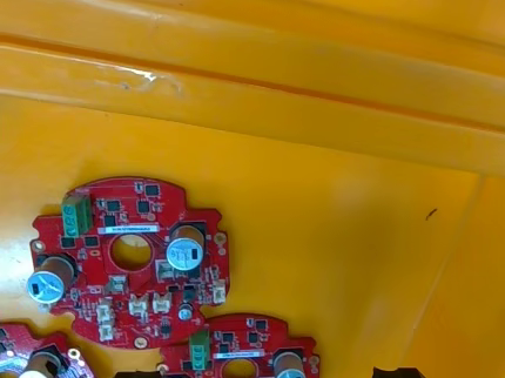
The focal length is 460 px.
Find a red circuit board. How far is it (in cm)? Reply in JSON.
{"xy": [152, 210], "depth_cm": 21.3}
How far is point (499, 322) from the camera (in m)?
0.200
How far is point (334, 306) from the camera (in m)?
0.251
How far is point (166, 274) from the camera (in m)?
0.220
